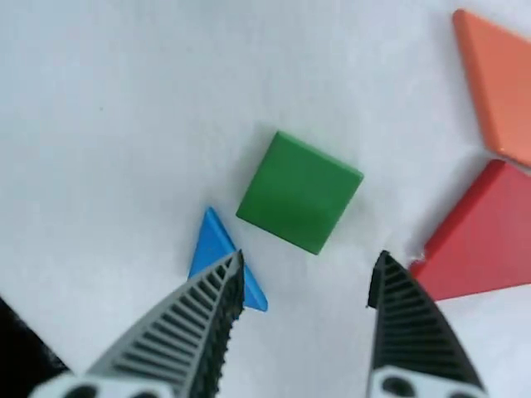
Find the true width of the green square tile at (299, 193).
approx. 4 centimetres
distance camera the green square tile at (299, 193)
approx. 14 centimetres
